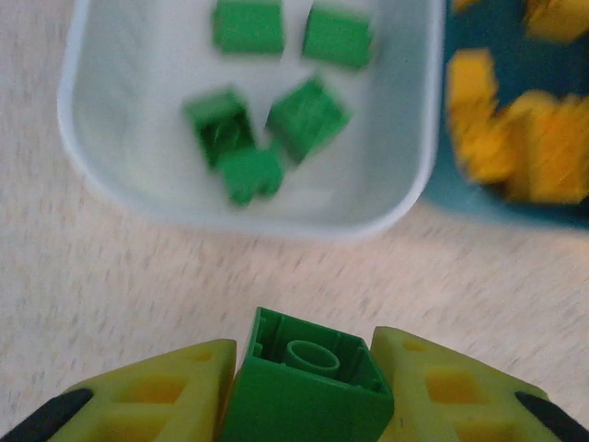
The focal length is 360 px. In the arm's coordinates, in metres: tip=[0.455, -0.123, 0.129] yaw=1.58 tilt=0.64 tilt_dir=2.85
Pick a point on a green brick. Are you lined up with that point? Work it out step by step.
Green brick: pixel (308, 398)
Spot straight below the gripper: (299, 352)
Gap right in the picture ≈ -0.004 m
Gap up in the picture ≈ -0.002 m
Picture right, in the arm's axes = (cos(yaw), sin(yaw)) = (cos(1.58), sin(1.58)) = (-0.009, 1.000)
Picture up, in the arm's axes = (-sin(yaw), cos(yaw)) = (-1.000, -0.009)
Move = gap right × picture right + gap up × picture up = -0.004 × (-0.009, 1.000) + (-0.002) × (-1.000, -0.009) = (0.002, -0.004) m
Target = tip + move = (0.455, -0.123) + (0.002, -0.004) = (0.457, -0.127) m
Length of the move = √(0.002² + (-0.004)²) = 0.004 m
Lined up (within 0.02 m)? 0.004 < 0.02, so yes
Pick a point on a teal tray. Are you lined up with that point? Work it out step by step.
Teal tray: pixel (488, 204)
Spot straight below the gripper: (299, 352)
Gap right in the picture ≈ 0.109 m
Gap up in the picture ≈ 0.053 m
Picture right, in the arm's axes = (cos(yaw), sin(yaw)) = (cos(1.58), sin(1.58)) = (-0.009, 1.000)
Picture up, in the arm's axes = (-sin(yaw), cos(yaw)) = (-1.000, -0.009)
Move = gap right × picture right + gap up × picture up = 0.109 × (-0.009, 1.000) + 0.053 × (-1.000, -0.009) = (-0.054, 0.109) m
Target = tip + move = (0.455, -0.123) + (-0.054, 0.109) = (0.401, -0.014) m
Length of the move = √((-0.054)² + 0.109²) = 0.122 m
Lined up (within 0.02 m)? 0.122 ≥ 0.02, so no
